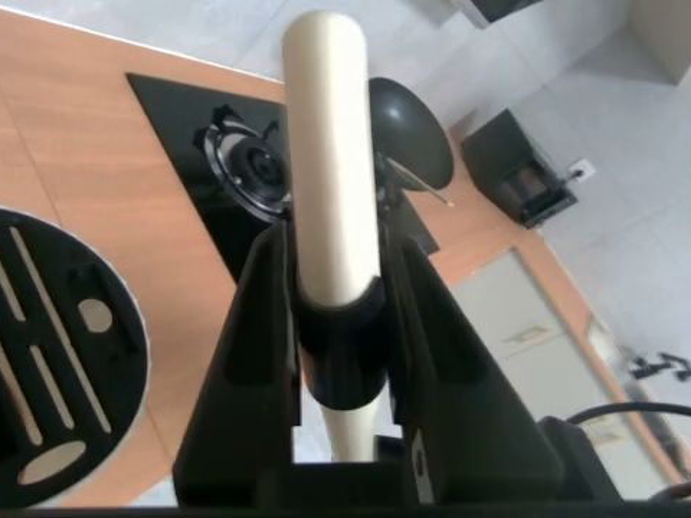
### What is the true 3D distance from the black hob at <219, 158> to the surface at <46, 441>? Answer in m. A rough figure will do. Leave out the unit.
0.60

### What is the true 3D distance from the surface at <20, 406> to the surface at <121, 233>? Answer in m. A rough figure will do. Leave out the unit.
0.38

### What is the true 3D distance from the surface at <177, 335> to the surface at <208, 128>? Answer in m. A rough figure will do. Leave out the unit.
0.40

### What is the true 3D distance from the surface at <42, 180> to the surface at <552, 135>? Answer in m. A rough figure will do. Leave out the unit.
1.73

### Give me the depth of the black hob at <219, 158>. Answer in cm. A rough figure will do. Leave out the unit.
72

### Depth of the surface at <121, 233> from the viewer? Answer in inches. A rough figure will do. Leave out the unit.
21

